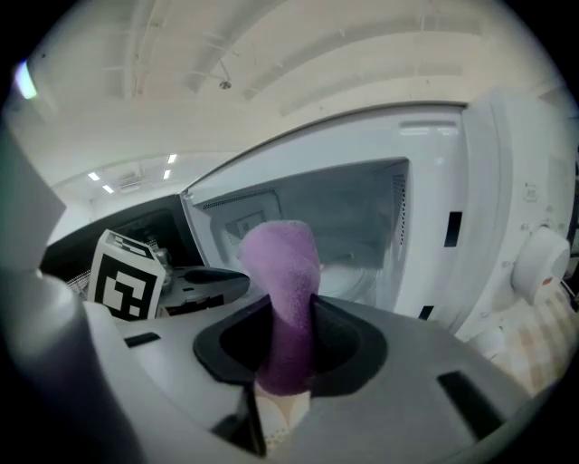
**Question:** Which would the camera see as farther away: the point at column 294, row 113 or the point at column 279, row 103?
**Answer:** The point at column 294, row 113.

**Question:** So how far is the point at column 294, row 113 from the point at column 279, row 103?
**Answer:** 0.78 meters.

